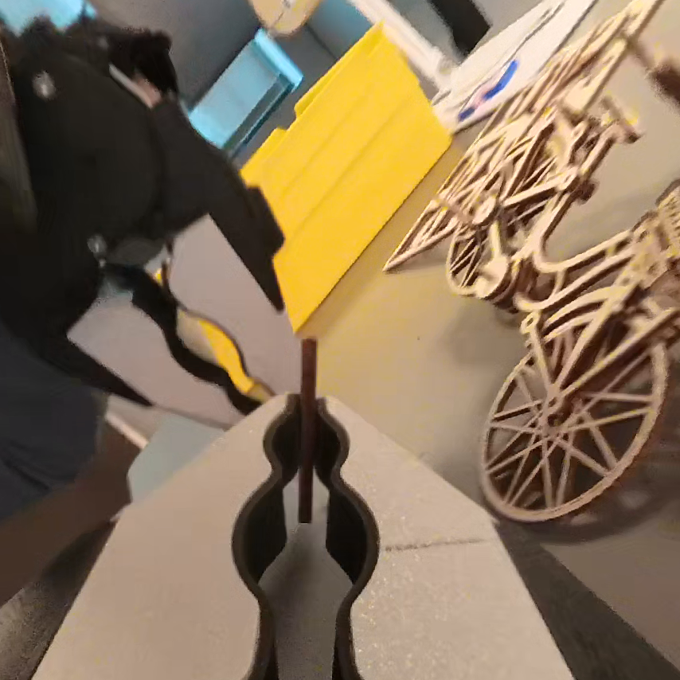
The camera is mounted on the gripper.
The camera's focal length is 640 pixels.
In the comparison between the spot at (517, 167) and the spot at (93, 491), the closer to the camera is the spot at (517, 167).
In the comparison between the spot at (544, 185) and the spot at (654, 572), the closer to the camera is the spot at (654, 572).
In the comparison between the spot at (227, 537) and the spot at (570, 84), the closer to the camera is the spot at (227, 537).
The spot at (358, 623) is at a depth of 7.4 cm.
